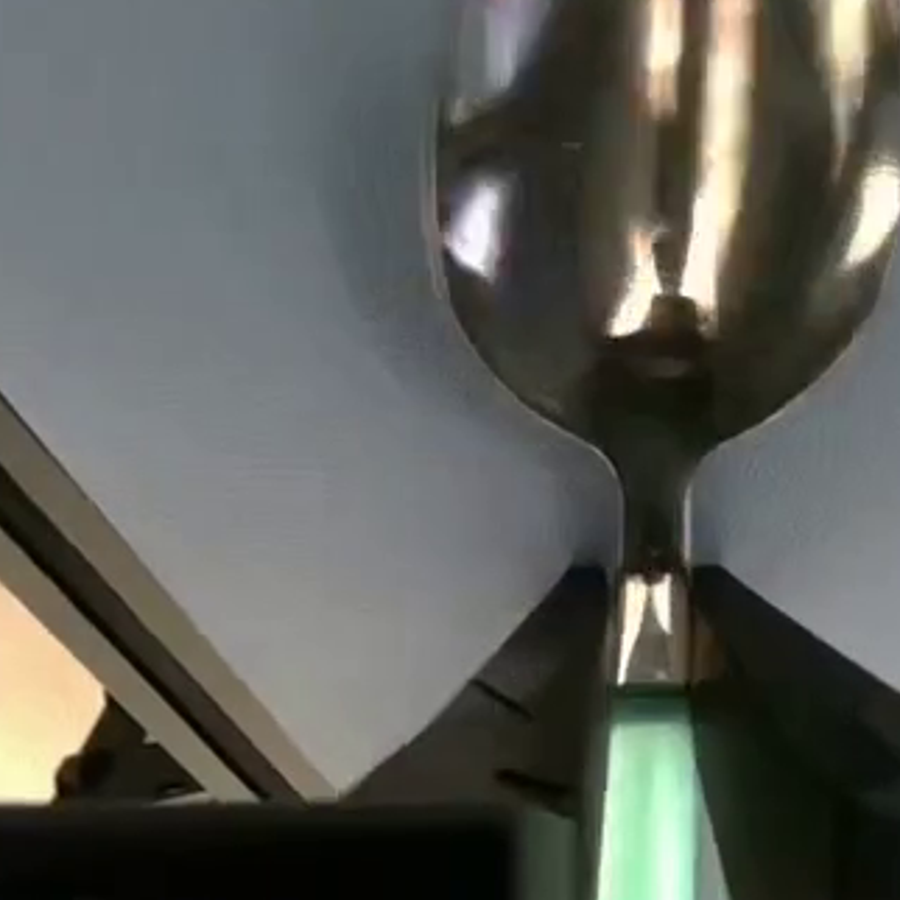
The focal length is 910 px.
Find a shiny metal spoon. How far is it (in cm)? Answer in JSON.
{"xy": [675, 129], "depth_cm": 7.1}
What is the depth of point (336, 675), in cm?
10.9
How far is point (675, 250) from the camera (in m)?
0.076
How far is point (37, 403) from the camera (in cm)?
8.8
